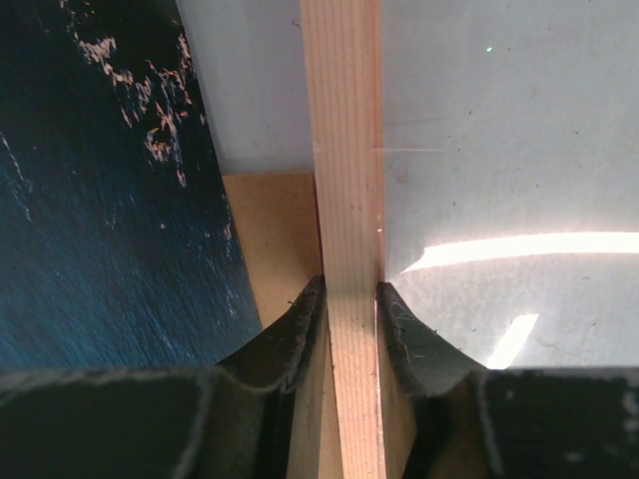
### How far is pixel <206, 403> from where the picture was taken, in cm?
3.4 centimetres

### From where this photo was taken, how far away is pixel <88, 67>, in cm?
12.7 centimetres

### Is pixel <625, 430> or pixel <401, 282> the nearer one?
Pixel <625, 430>

### Say how much deeper pixel <201, 175> sits than pixel <315, 155>. In cm, please.
2.1 centimetres

